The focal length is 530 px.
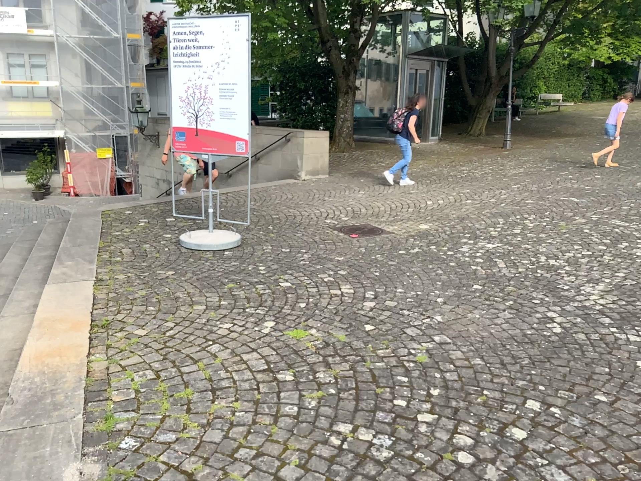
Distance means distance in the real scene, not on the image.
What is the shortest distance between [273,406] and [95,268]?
112 inches

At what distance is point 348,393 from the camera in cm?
271

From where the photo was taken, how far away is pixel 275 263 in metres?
4.91

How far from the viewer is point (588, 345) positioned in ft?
10.8

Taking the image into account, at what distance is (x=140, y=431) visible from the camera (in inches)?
92.4

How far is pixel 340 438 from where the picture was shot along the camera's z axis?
233 cm

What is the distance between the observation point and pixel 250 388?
2736mm

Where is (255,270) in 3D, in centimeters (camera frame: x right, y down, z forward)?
(-52, 26, 468)

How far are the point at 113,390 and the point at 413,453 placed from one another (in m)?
1.49

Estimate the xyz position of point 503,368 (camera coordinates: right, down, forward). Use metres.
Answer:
(1.06, 0.72, 3.00)

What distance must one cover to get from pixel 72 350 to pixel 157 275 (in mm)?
1452

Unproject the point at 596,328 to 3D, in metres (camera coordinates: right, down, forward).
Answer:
(1.86, 0.58, 3.55)

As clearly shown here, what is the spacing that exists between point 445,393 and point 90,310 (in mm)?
2418

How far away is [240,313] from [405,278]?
1559 millimetres

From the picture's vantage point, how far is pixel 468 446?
90.8 inches

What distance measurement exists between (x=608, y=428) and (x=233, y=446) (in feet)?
5.59

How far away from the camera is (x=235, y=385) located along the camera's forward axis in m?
2.76

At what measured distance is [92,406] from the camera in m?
2.53
